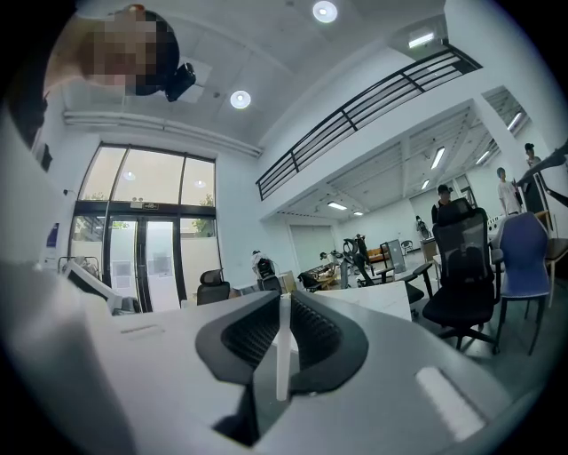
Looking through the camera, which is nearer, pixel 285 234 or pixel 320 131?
pixel 320 131

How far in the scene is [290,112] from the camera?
3120 mm

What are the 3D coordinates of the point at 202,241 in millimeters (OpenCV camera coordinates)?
(-1991, 369, 2920)

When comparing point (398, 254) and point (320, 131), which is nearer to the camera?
point (320, 131)

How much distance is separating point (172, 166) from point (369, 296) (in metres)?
4.627

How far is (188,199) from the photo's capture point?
2.934 m

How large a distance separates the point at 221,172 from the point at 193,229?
180.2cm

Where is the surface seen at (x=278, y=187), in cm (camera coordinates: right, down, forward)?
(-19.1, -99.7, 343.4)

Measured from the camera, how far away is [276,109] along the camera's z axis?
328.9cm

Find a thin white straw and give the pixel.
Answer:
[281,346]

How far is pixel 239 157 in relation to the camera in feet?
13.384

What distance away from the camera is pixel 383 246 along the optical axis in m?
4.224

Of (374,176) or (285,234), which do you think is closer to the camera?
(374,176)

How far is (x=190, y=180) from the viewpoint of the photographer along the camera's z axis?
308.6cm

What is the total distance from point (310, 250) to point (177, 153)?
5500 millimetres

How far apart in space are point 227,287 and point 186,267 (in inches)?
85.78

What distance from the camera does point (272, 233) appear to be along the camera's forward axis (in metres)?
4.087

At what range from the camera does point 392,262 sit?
11.010ft
